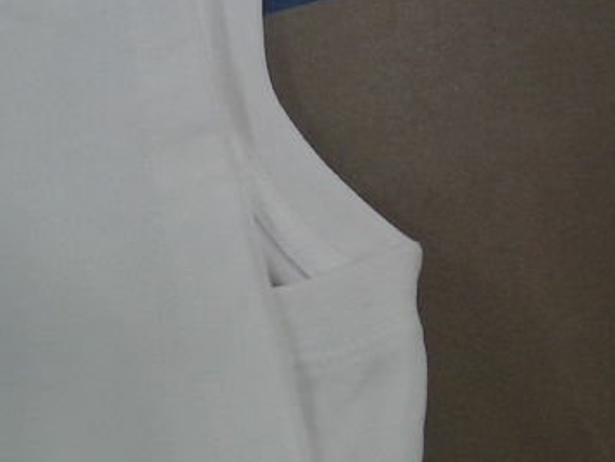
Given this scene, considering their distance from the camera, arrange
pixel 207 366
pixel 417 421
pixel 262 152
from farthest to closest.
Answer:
1. pixel 262 152
2. pixel 207 366
3. pixel 417 421

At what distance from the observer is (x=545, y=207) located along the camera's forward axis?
0.237m

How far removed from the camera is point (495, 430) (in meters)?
0.211

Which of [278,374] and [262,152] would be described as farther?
[262,152]

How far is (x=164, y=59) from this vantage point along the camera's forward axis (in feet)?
0.854

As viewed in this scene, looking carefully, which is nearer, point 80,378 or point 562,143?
point 80,378

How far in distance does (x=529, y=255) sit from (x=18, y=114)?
0.544ft

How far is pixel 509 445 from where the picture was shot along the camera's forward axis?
8.22 inches

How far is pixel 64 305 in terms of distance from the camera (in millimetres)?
227

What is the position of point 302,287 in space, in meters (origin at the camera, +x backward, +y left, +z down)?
(-0.215, 0.001, 0.015)

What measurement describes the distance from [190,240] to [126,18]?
0.091m

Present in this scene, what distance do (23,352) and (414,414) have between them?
112 millimetres

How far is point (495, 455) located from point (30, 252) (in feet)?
0.475

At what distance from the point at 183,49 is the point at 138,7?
2.7cm

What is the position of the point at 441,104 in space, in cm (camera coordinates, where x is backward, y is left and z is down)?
(-25.4, -4.2, -3.9)

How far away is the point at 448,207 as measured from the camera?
239 mm

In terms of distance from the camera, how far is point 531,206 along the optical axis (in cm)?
23.8

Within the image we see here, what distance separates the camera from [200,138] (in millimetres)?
242

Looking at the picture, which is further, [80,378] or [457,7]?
[457,7]

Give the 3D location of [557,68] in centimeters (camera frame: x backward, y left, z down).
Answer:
(-25.8, -7.8, -5.1)

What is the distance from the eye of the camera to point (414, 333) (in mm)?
203

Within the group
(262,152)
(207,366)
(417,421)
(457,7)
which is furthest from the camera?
(457,7)
